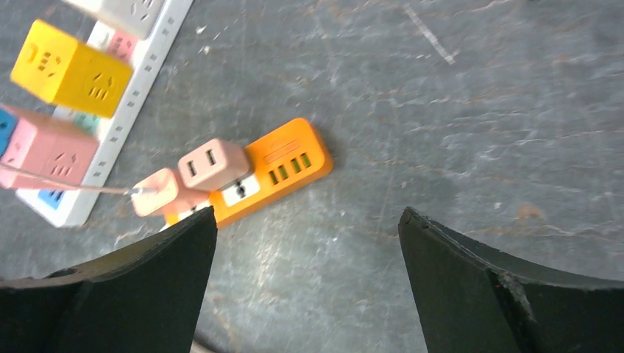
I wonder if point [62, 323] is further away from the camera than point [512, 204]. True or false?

False.

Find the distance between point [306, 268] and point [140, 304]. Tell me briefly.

8.3 in or so.

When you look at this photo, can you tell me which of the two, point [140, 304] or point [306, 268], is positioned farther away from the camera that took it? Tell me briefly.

That's point [306, 268].

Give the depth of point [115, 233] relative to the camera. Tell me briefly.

Roughly 13.6 in.

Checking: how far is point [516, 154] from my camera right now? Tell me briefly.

Maybe 9.7 in.

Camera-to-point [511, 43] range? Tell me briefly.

It's 10.0 in away.

